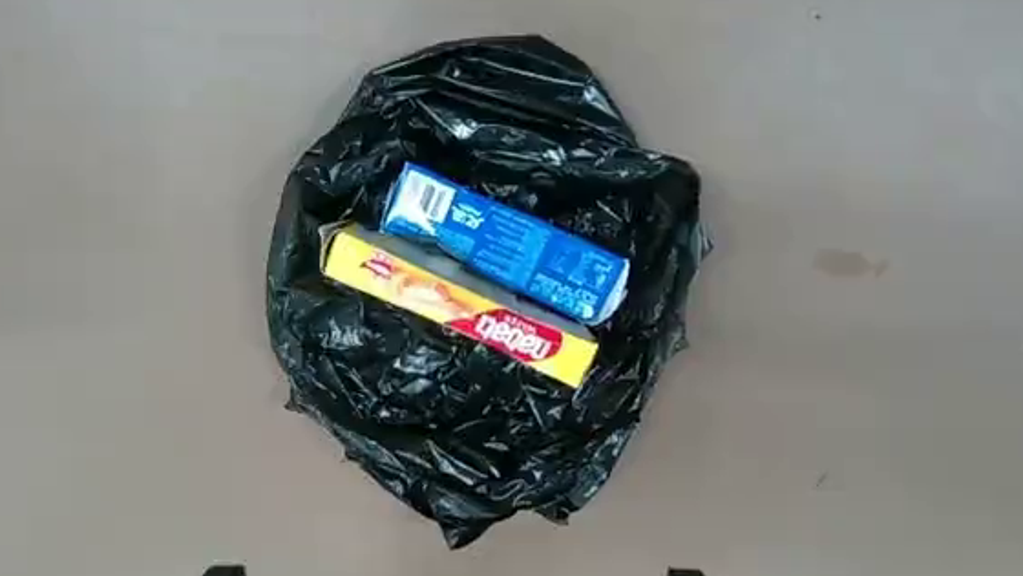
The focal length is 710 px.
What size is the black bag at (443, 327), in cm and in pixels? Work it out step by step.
Actual span ≈ 33.1 cm
Edges: (343, 445), (622, 119)
Apparent span = √((622 - 343)² + (445 - 119)²) = 429 px
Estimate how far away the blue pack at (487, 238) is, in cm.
51.7
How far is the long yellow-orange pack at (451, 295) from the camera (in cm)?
49.7
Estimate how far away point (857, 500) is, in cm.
66.5
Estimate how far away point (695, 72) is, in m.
0.53
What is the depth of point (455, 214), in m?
0.50
